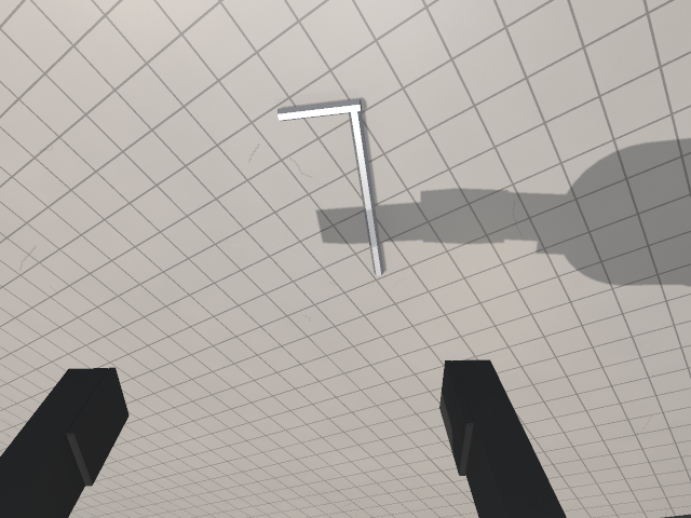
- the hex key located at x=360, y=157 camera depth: 18.2 cm.
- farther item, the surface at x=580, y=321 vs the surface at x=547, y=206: The surface at x=580, y=321.
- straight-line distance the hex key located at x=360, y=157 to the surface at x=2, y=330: 26.1 cm.
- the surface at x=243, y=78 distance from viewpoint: 17.1 cm.
